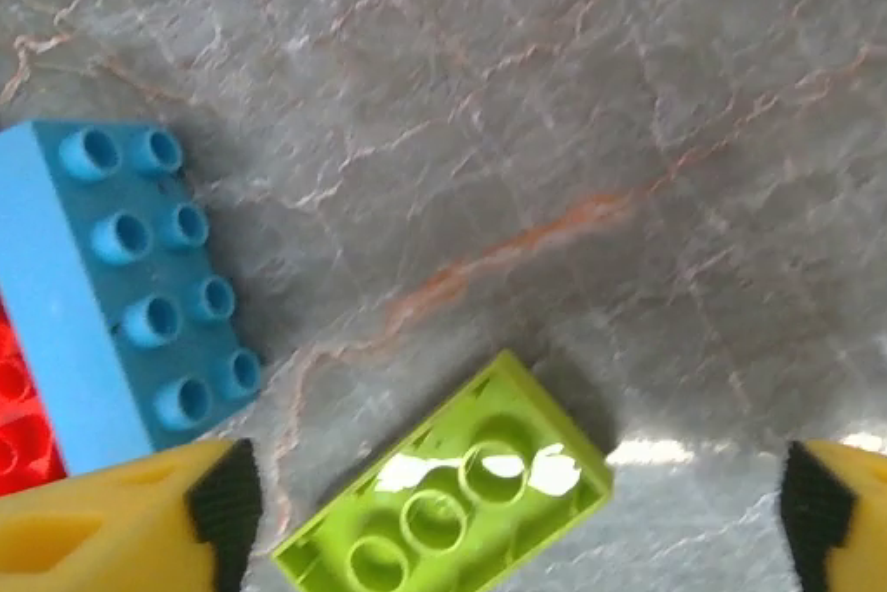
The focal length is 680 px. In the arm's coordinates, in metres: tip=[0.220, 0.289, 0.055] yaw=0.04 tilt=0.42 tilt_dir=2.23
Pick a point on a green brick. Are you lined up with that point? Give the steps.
Green brick: at (431, 526)
Going straight down, the gripper lands at: (570, 374)
Offset right in the picture ≈ -0.025 m
Offset up in the picture ≈ -0.029 m
Picture right, in the arm's axes = (cos(yaw), sin(yaw)) = (cos(0.04), sin(0.04)) = (0.999, 0.040)
Picture up, in the arm's axes = (-sin(yaw), cos(yaw)) = (-0.040, 0.999)
Move = offset right × picture right + offset up × picture up = -0.025 × (0.999, 0.040) + (-0.029) × (-0.040, 0.999) = (-0.024, -0.030) m
Goal = tip + move = (0.220, 0.289) + (-0.024, -0.030) = (0.196, 0.259) m
Distance to move = √((-0.024)² + (-0.030)²) = 0.038 m
Lined up (within 0.02 m)? 0.038 ≥ 0.02, so no
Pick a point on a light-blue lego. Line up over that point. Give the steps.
Light-blue lego: at (91, 230)
Going straight down, the gripper lands at: (570, 374)
Offset right in the picture ≈ -0.081 m
Offset up in the picture ≈ 0.030 m
Picture right, in the arm's axes = (cos(yaw), sin(yaw)) = (cos(0.04), sin(0.04)) = (0.999, 0.040)
Picture up, in the arm's axes = (-sin(yaw), cos(yaw)) = (-0.040, 0.999)
Move = offset right × picture right + offset up × picture up = -0.081 × (0.999, 0.040) + 0.030 × (-0.040, 0.999) = (-0.082, 0.027) m
Goal = tip + move = (0.220, 0.289) + (-0.082, 0.027) = (0.138, 0.316) m
Distance to move = √((-0.082)² + 0.027²) = 0.086 m
Lined up before the move (within 0.02 m)? 0.086 ≥ 0.02, so no
